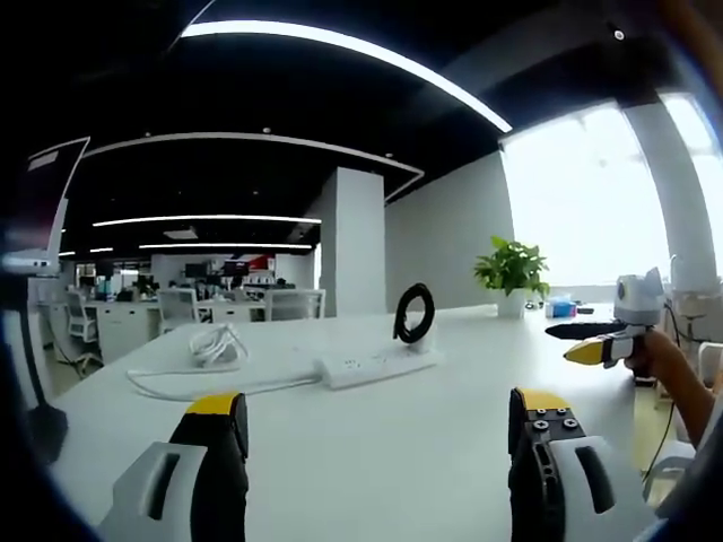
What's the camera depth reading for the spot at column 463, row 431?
18.6 cm

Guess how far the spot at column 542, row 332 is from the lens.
56.3 cm

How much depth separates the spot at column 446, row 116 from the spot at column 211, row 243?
264.0 cm

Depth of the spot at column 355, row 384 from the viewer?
32.5 cm

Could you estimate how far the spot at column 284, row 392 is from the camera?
28.8 cm

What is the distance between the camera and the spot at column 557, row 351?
37.1 cm

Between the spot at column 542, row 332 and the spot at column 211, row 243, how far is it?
608.7 cm

